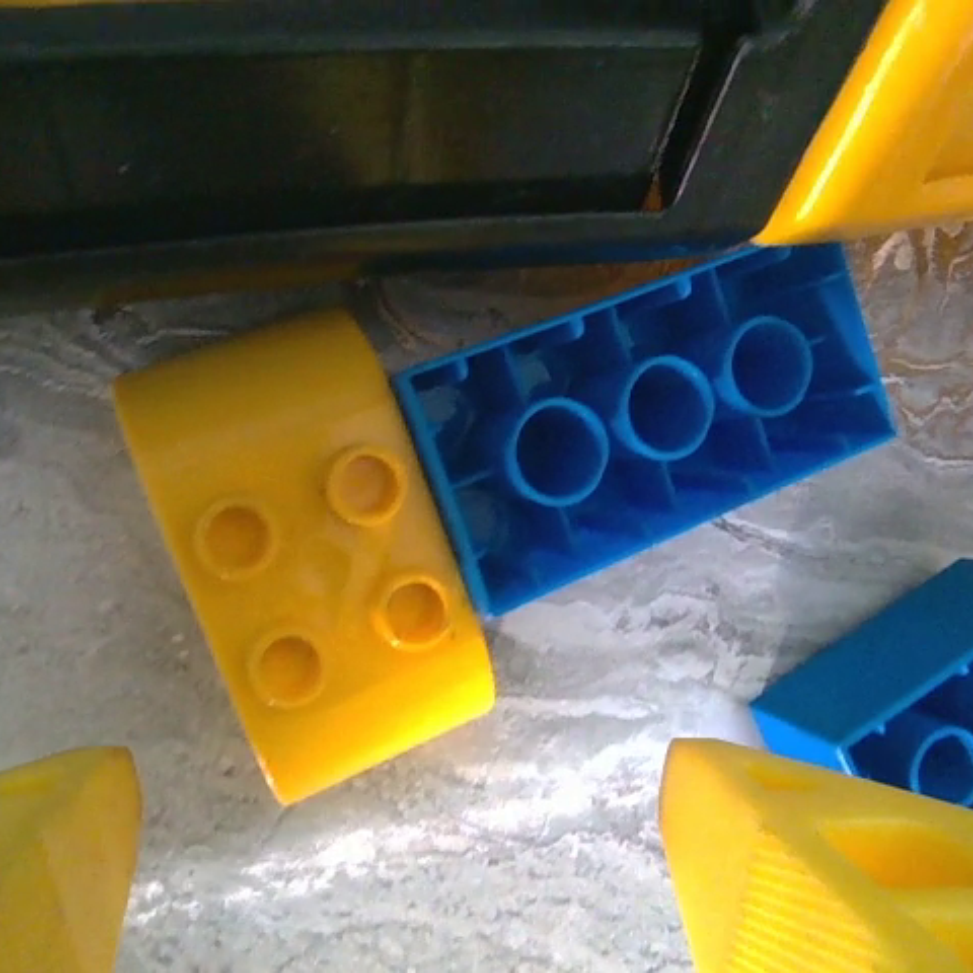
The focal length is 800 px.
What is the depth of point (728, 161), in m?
0.086
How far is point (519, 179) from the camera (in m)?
0.084
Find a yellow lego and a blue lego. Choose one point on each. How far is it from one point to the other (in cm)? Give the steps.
Yellow lego: at (268, 444), depth ≈ 9.4 cm
Blue lego: at (615, 424), depth ≈ 10.1 cm
Gap in the image plane ≈ 4.3 cm
Depth gap = 10.1 - 9.4 = 0.7 cm
Total distance = √(gap in the image plane² + depth gap²) = √(4.3² + 0.7²) = 4.4 cm
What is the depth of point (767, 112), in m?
0.082
